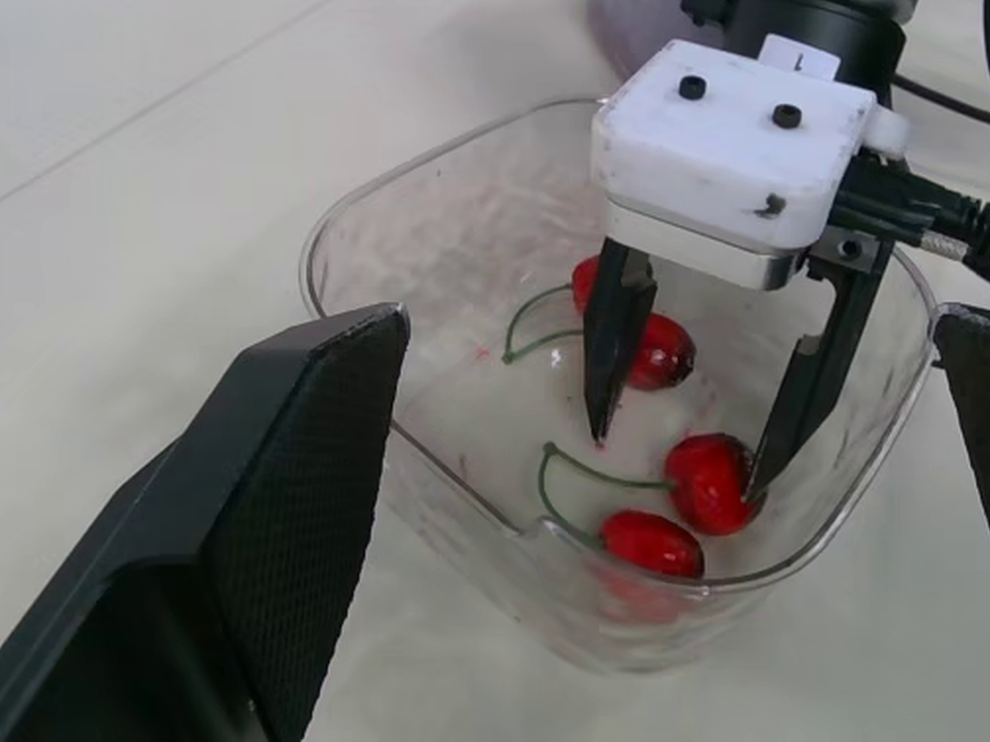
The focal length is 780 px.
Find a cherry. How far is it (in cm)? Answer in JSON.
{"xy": [706, 466], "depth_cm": 23.5}
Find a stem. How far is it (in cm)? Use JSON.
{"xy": [509, 358], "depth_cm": 27.5}
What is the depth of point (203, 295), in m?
0.271
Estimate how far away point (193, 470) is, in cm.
6.1
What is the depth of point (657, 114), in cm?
14.3
